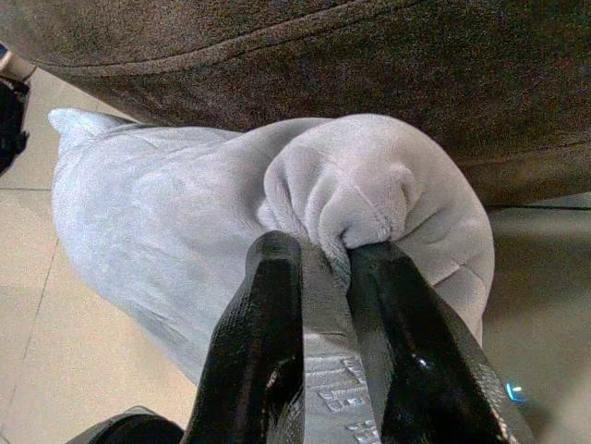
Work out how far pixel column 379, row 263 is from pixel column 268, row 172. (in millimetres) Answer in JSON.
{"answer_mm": 46}
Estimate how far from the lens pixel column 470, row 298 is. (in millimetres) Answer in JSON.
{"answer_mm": 113}
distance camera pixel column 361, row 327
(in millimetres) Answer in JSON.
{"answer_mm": 86}
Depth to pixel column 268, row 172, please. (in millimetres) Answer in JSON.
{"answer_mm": 110}
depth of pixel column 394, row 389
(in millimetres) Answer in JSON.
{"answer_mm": 63}
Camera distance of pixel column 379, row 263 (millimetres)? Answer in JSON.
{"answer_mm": 81}
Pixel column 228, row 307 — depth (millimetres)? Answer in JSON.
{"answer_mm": 72}
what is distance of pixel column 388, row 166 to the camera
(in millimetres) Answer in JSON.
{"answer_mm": 90}
